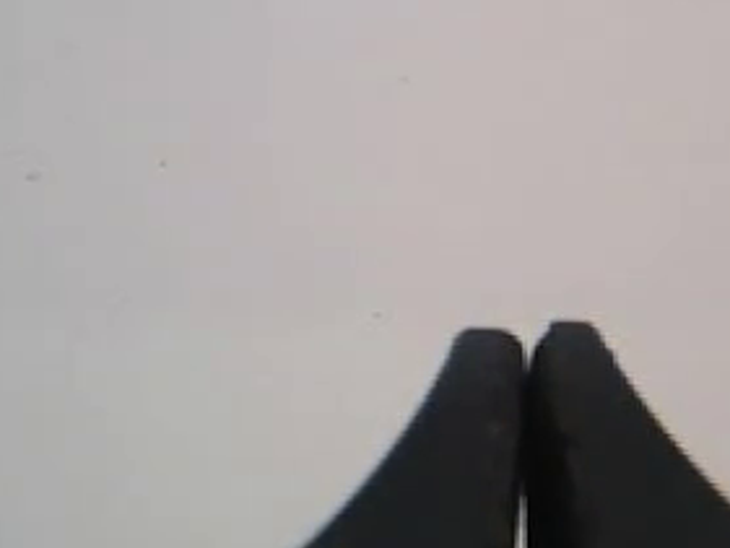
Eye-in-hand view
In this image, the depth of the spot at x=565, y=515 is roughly 3.5 in.
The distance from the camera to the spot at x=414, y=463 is 3.6 in.
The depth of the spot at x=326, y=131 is 18.6 in.
